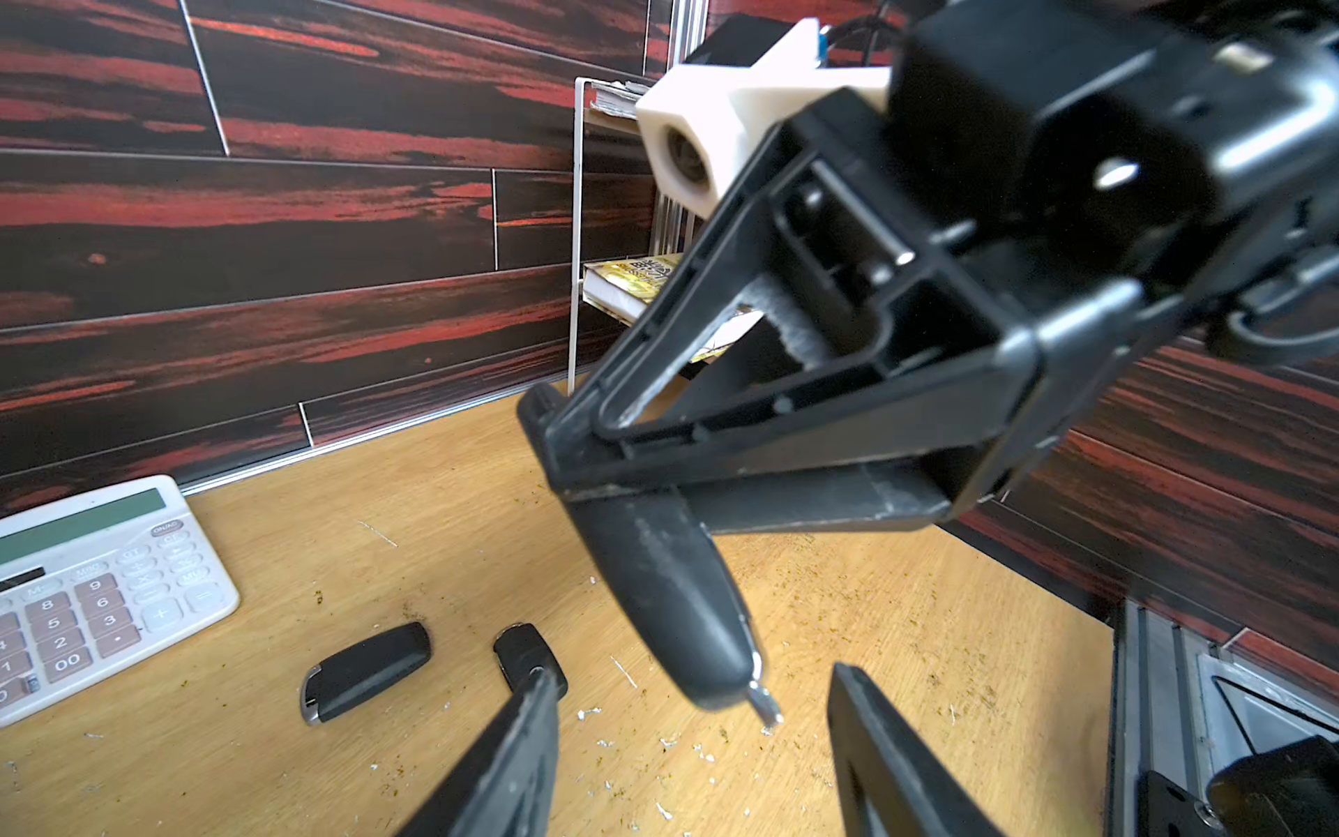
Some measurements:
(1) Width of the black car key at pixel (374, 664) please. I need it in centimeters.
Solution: 3.8cm.
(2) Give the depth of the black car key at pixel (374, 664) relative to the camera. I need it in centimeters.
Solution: 32.3cm.
